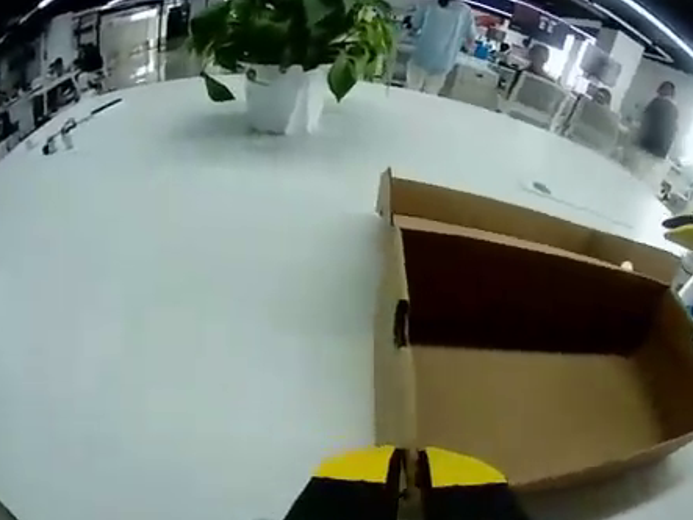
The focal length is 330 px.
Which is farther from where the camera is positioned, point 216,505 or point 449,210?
point 449,210

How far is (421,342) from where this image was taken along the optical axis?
0.24 m

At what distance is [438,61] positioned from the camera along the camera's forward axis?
218.8cm

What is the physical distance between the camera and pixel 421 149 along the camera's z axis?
0.56m

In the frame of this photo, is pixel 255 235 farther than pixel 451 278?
Yes

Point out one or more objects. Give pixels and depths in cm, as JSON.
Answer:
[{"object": "open shoe box", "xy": [537, 357], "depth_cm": 23.3}, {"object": "white table", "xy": [130, 295], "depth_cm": 26.2}, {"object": "potted plant", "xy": [294, 36], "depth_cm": 37.9}]

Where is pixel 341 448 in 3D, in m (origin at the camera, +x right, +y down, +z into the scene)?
(-0.007, 0.119, 0.186)

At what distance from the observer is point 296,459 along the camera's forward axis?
0.18 meters

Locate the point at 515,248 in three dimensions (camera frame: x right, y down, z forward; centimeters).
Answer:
(11.5, -1.0, 20.6)

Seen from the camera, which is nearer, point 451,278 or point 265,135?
point 451,278

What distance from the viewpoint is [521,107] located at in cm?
212.9

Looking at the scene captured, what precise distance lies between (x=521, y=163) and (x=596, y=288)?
468mm

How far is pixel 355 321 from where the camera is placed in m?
0.26

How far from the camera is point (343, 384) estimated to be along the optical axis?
0.22 meters

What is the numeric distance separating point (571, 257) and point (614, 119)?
3.15m

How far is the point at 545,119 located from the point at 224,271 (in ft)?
9.05

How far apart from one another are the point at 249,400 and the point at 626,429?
312 millimetres

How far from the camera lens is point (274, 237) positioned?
0.33 m
